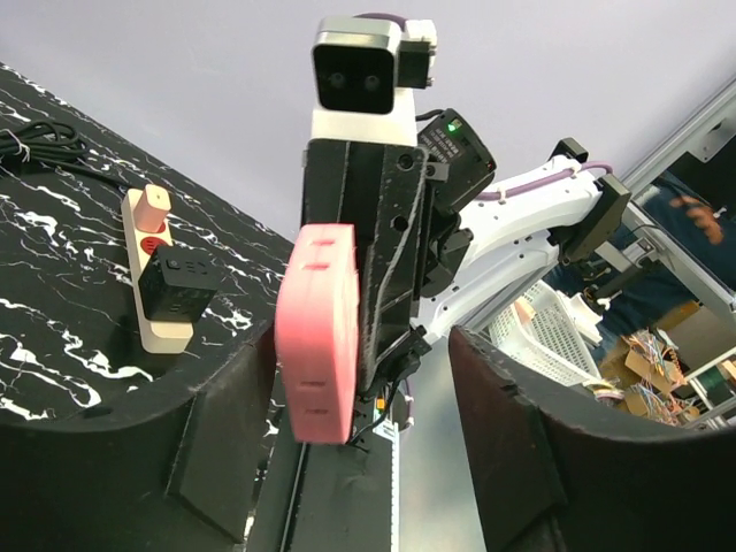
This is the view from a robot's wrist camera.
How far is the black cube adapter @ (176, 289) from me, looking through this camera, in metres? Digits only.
0.449

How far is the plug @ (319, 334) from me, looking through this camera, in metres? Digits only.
0.119

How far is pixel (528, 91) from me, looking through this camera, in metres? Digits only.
0.717

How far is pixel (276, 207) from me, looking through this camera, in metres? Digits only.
0.830

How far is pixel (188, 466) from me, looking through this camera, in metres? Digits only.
0.079

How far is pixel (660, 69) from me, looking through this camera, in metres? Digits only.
0.692

